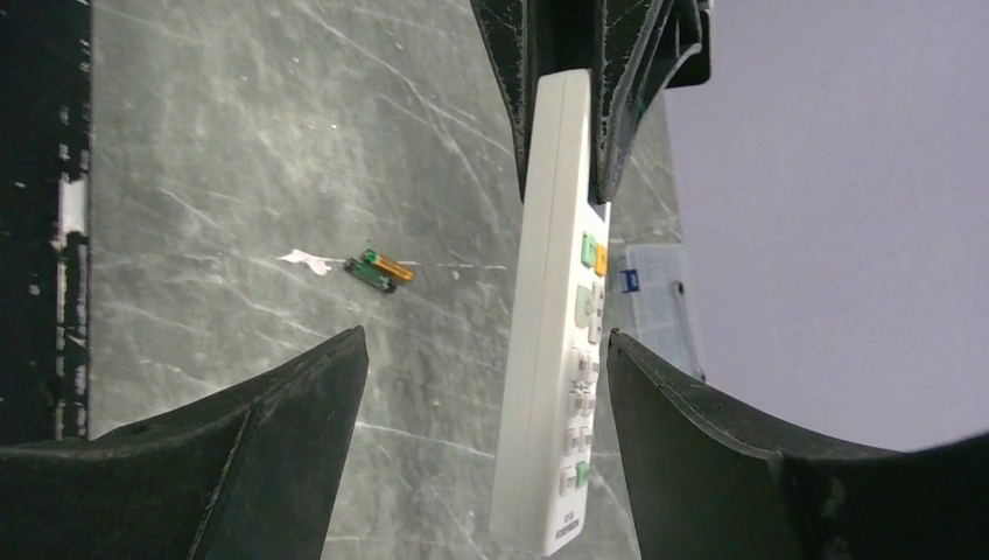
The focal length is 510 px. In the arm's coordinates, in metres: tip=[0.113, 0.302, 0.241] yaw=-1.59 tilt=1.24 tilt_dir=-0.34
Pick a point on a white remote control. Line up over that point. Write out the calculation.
White remote control: at (558, 308)
Spot straight below the gripper: (244, 371)
Gap right in the image ≈ 0.014 m
Gap up in the image ≈ 0.009 m
Image right, in the arm's axes = (cos(yaw), sin(yaw)) = (cos(-1.59), sin(-1.59)) = (-0.019, -1.000)
Image up, in the arm's axes = (-sin(yaw), cos(yaw)) = (1.000, -0.019)
Move = gap right × image right + gap up × image up = 0.014 × (-0.019, -1.000) + 0.009 × (1.000, -0.019) = (0.009, -0.014) m
New position = tip + move = (0.113, 0.302) + (0.009, -0.014) = (0.122, 0.288) m
Distance to move = √(0.009² + (-0.014)²) = 0.017 m
Already lined up (within 0.02 m)? 0.017 < 0.02, so yes
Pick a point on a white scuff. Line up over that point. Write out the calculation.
White scuff: at (317, 263)
Spot straight below the gripper: (244, 371)
Gap right in the image ≈ 0.040 m
Gap up in the image ≈ 0.079 m
Image right, in the arm's axes = (cos(yaw), sin(yaw)) = (cos(-1.59), sin(-1.59)) = (-0.019, -1.000)
Image up, in the arm's axes = (-sin(yaw), cos(yaw)) = (1.000, -0.019)
Move = gap right × image right + gap up × image up = 0.040 × (-0.019, -1.000) + 0.079 × (1.000, -0.019) = (0.078, -0.042) m
New position = tip + move = (0.113, 0.302) + (0.078, -0.042) = (0.191, 0.260) m
Distance to move = √(0.078² + (-0.042)²) = 0.089 m
Already lined up (within 0.02 m)? 0.089 ≥ 0.02, so no
